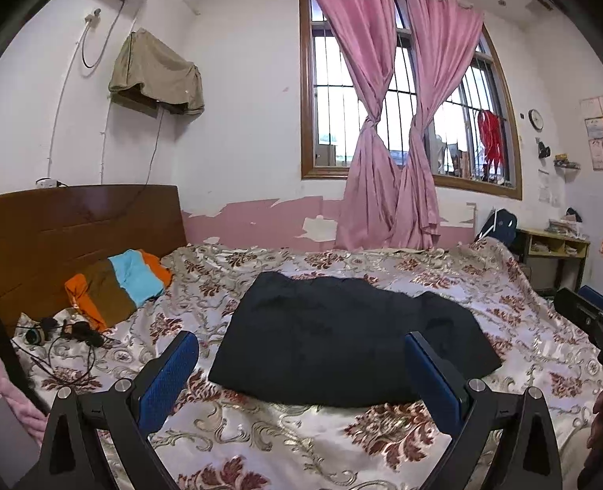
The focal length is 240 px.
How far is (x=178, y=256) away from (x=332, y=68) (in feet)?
5.261

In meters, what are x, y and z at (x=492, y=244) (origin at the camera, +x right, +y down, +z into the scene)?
(1.135, -0.031, 1.123)

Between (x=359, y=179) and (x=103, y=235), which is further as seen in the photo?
(x=359, y=179)

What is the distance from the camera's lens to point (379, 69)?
1243mm

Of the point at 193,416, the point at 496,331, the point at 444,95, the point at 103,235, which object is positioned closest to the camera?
the point at 193,416

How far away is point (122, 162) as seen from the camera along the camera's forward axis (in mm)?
1006

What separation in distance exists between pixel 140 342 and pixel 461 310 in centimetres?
80.9

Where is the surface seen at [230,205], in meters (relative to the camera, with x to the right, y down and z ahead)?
(-0.474, -0.267, 1.570)

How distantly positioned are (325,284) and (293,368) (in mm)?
217

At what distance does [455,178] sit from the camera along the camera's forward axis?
138.5 cm

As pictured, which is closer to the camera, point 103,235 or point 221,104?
point 103,235

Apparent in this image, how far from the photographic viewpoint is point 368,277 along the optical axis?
106.0 centimetres

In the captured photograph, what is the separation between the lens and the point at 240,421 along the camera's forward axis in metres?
0.264

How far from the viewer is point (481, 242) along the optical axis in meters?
1.215

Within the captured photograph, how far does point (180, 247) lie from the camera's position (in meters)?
1.374

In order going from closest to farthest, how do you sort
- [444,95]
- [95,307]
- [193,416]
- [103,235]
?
[193,416] → [95,307] → [103,235] → [444,95]

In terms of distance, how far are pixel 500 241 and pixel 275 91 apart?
1.744 meters

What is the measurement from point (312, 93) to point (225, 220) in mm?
1046

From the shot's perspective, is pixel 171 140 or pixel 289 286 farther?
pixel 171 140

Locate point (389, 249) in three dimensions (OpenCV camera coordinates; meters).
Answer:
(0.533, 0.025, 1.414)

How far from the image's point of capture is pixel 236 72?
4.590 ft

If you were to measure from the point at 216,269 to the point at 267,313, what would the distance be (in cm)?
86.7

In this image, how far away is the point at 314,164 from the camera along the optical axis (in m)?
1.498
